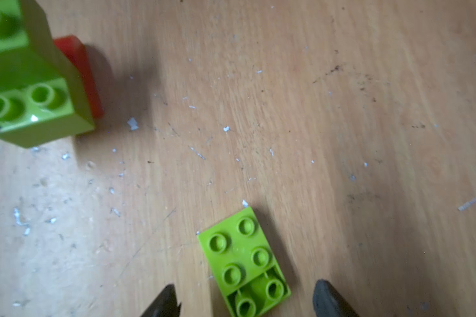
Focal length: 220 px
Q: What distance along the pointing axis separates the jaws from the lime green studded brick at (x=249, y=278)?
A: 1.4 cm
